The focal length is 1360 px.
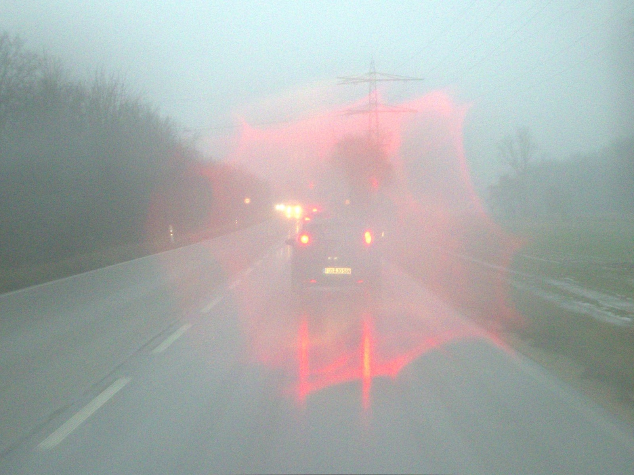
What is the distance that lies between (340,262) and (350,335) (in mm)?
1276

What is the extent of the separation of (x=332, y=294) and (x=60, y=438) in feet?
48.0

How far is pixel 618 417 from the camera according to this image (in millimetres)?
10416

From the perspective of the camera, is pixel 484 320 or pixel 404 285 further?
pixel 404 285

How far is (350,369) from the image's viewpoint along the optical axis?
23.7 meters

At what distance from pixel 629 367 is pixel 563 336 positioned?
3125 mm

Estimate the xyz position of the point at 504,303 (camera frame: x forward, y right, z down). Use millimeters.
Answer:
(21668, 2996, 1048)

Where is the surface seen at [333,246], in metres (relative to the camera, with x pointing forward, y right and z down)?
(23.76, 0.29, 0.16)

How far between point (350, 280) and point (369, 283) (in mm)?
340

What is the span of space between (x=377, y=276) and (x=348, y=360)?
5.08ft

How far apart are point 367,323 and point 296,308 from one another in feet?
4.23

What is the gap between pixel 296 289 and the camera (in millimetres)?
23570

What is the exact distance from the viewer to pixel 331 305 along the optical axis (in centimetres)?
2374

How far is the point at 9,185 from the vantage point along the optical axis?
43908 mm

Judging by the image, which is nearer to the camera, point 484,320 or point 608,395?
point 608,395

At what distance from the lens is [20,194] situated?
43.6 m

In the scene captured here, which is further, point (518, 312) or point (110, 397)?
point (518, 312)

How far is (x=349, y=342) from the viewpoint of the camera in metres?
23.7

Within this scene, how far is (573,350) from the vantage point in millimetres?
15425

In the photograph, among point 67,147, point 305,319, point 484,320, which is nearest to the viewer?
point 484,320

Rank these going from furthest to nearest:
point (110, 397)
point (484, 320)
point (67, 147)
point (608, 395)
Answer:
point (67, 147) → point (484, 320) → point (608, 395) → point (110, 397)

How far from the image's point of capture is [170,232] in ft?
198

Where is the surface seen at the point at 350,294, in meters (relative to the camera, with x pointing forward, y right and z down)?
(23.62, 0.59, 0.98)
